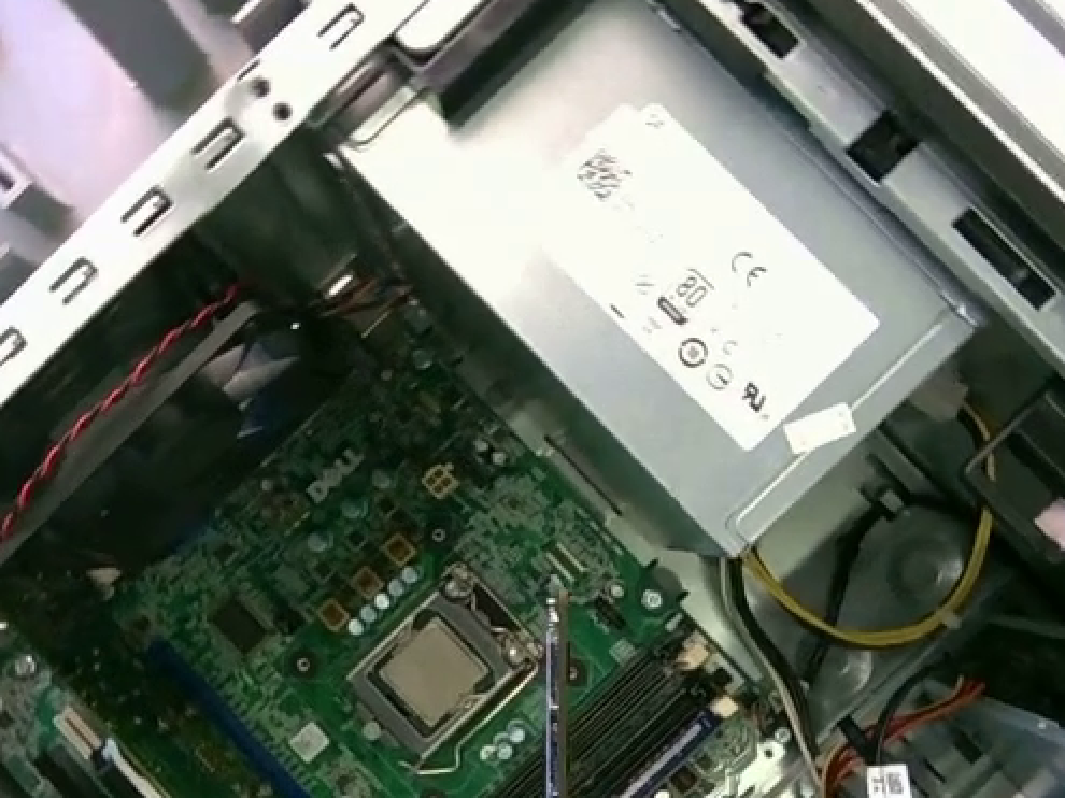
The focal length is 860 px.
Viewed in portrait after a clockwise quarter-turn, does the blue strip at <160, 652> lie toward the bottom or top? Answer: Top
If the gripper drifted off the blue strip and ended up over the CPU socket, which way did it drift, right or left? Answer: Right
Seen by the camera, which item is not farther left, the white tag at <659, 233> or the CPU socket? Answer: The white tag
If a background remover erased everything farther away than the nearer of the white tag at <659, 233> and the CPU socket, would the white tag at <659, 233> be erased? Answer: No
